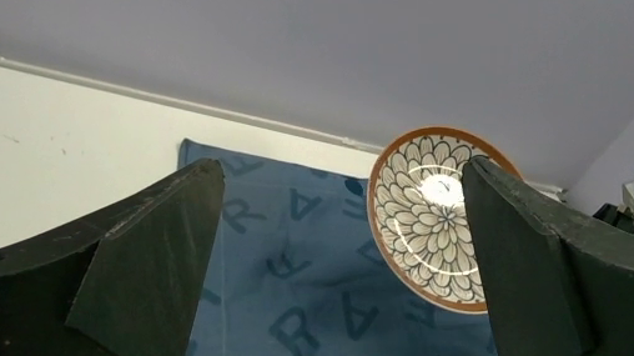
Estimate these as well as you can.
How far in front of the tool tip does the cloth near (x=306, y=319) sit along the approach axis, ignoring sideways offset in inches? Round it. 3
How far should the end effector advance along its axis to be level with the plate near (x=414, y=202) in inches? Round it. 7
How far left or right of the fingertips is the cloth in inches? Round it. 2 left
is the gripper right of the plate No
